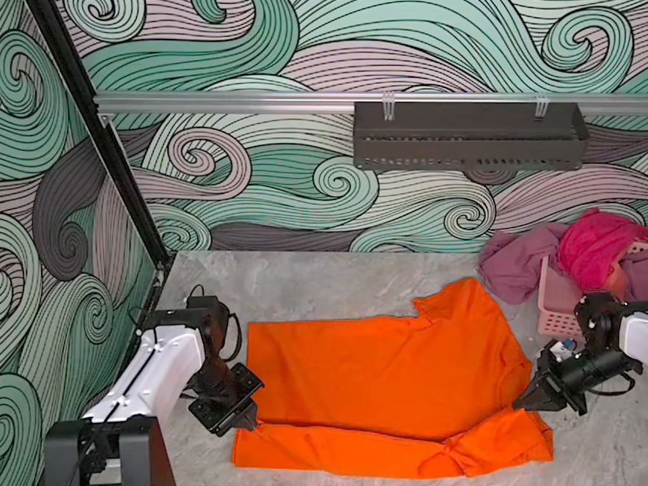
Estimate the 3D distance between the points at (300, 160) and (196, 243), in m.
0.353
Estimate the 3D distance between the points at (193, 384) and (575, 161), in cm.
71.5
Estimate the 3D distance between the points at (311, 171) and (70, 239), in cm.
46.5
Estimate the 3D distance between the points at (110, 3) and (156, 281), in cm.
59.3
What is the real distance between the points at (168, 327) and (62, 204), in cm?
45.6
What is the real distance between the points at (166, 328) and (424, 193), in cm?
66.8
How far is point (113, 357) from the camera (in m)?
1.082
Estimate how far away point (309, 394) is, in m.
1.004
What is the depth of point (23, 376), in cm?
81.5
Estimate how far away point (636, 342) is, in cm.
67.7
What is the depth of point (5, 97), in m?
0.778
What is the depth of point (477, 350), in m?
1.070
